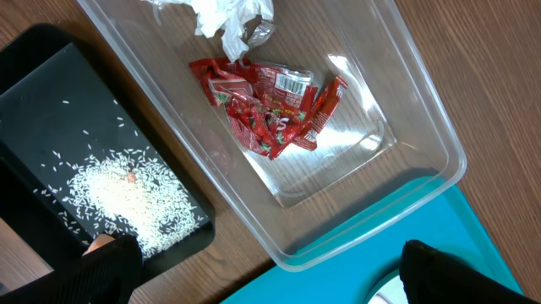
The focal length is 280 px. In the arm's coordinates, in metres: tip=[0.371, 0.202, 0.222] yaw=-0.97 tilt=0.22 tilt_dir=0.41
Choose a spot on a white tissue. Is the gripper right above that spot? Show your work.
White tissue: at (222, 13)
Where the gripper would land: (262, 139)
Error right in the picture ≈ -0.035 m
Error up in the picture ≈ 0.116 m
Picture right, in the arm's axes = (cos(yaw), sin(yaw)) = (cos(-0.97), sin(-0.97)) = (0.565, -0.825)
Picture up, in the arm's axes = (-sin(yaw), cos(yaw)) = (0.825, 0.565)
Move = error right × picture right + error up × picture up = -0.035 × (0.565, -0.825) + 0.116 × (0.825, 0.565) = (0.076, 0.094) m
New position = tip + move = (0.371, 0.202) + (0.076, 0.094) = (0.447, 0.296) m
Distance to move = √(0.076² + 0.094²) = 0.121 m
Lined up (within 0.02 m)? 0.121 ≥ 0.02, so no
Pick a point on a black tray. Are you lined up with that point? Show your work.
Black tray: at (49, 76)
Where the gripper would land: (262, 139)
Error right in the picture ≈ -0.229 m
Error up in the picture ≈ 0.065 m
Picture right, in the arm's axes = (cos(yaw), sin(yaw)) = (cos(-0.97), sin(-0.97)) = (0.565, -0.825)
Picture up, in the arm's axes = (-sin(yaw), cos(yaw)) = (0.825, 0.565)
Move = error right × picture right + error up × picture up = -0.229 × (0.565, -0.825) + 0.065 × (0.825, 0.565) = (-0.076, 0.226) m
New position = tip + move = (0.371, 0.202) + (-0.076, 0.226) = (0.295, 0.428) m
Distance to move = √((-0.076)² + 0.226²) = 0.238 m
Lined up (within 0.02 m)? 0.238 ≥ 0.02, so no
